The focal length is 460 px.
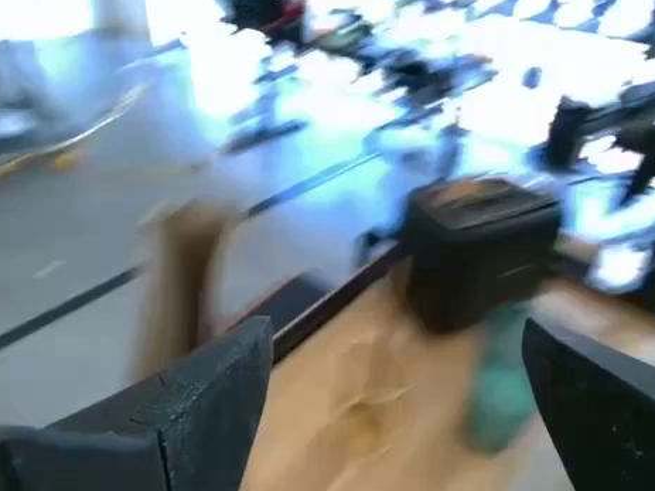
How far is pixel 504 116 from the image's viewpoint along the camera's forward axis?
3.12 metres

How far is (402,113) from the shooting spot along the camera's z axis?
12.536 feet

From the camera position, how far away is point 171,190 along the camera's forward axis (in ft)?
8.73

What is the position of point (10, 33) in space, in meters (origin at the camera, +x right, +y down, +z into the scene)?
(-2.276, -1.527, 3.432)

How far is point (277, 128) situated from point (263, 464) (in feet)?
10.56

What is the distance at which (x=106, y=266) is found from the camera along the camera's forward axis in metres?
2.10

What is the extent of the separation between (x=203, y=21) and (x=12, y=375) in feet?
10.81

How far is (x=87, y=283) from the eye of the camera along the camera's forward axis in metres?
1.99

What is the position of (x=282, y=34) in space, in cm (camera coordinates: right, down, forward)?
(-22.8, -108.0, 237.7)

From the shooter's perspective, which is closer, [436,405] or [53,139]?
[436,405]

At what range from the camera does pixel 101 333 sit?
5.813ft

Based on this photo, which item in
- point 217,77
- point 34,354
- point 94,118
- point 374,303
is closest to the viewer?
point 374,303

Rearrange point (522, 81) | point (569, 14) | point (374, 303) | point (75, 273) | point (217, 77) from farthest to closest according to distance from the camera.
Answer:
point (217, 77)
point (522, 81)
point (569, 14)
point (75, 273)
point (374, 303)

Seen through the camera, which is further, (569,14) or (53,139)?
(53,139)

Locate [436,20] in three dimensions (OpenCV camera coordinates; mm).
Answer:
(724, -1486, 3003)

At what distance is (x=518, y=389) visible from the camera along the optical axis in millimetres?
417

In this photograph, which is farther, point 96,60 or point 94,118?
point 96,60

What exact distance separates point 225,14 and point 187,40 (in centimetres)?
180.0

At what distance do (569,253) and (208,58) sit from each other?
3983mm

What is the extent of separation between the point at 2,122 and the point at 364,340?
3.07 m

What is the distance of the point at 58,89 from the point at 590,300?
4.03m

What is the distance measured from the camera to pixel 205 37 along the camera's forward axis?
157.66 inches

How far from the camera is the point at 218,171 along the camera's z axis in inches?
112.65
